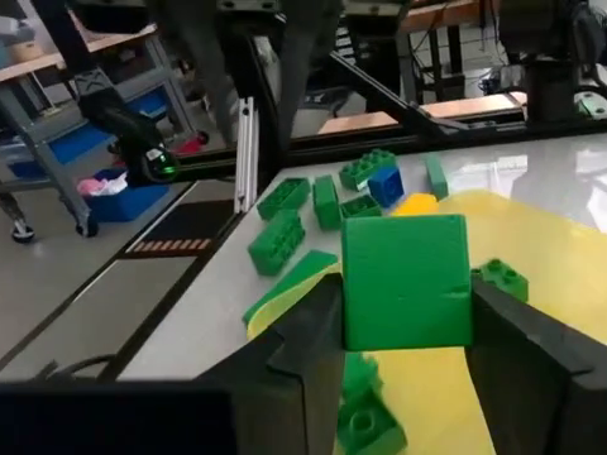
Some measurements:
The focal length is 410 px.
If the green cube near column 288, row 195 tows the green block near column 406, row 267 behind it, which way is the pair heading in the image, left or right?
left

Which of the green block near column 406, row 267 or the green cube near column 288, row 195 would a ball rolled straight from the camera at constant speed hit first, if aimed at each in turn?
the green block

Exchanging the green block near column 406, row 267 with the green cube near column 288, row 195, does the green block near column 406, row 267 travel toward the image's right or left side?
left

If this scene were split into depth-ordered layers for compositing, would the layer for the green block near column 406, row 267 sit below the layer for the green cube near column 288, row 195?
no

